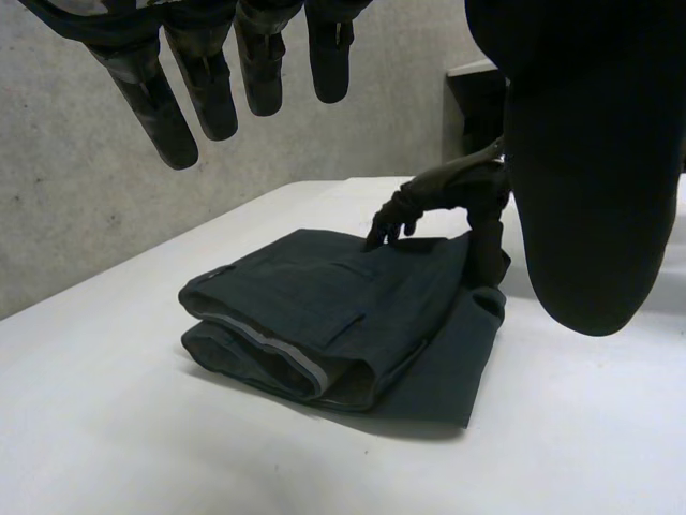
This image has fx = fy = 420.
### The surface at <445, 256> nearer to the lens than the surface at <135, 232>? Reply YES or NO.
YES

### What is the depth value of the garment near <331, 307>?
0.34 meters

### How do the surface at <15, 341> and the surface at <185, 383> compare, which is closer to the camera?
the surface at <185, 383>

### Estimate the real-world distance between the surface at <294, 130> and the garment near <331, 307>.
0.80 meters

